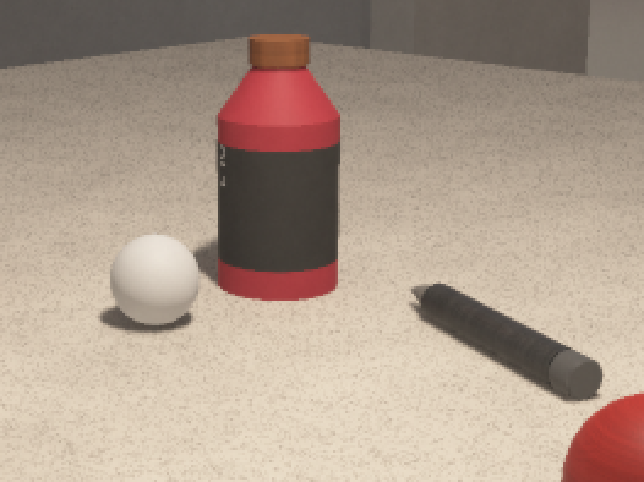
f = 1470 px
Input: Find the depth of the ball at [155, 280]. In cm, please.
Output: 66.9 cm
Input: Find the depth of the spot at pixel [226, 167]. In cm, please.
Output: 72.8 cm
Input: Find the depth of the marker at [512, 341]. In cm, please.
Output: 63.9 cm
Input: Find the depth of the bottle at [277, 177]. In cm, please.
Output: 71.6 cm
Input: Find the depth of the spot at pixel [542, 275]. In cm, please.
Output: 78.6 cm
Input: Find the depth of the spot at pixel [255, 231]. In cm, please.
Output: 72.5 cm
